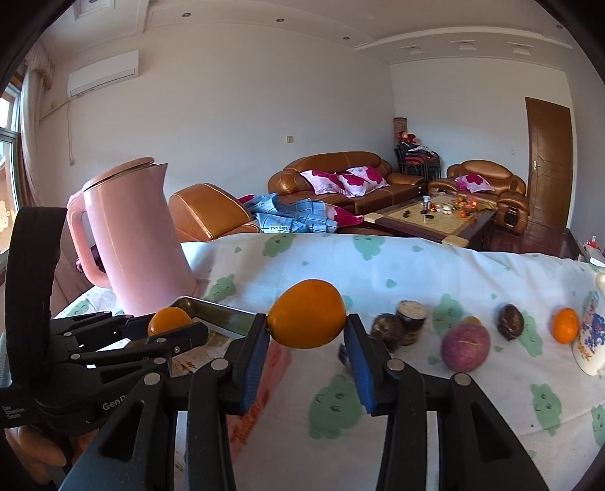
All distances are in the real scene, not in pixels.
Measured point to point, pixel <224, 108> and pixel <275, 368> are 2.64 metres apart.
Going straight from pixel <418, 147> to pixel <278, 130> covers 2.32 metres.
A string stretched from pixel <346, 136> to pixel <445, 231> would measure 2.48 metres.
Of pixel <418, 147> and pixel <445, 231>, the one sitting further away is pixel <418, 147>.
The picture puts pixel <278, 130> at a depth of 2.47 metres.
